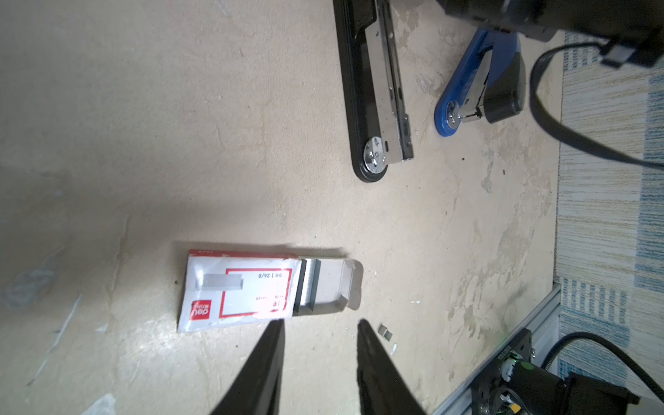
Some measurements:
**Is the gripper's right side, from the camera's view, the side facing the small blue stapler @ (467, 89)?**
yes

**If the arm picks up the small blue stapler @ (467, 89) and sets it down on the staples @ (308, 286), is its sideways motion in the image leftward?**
yes

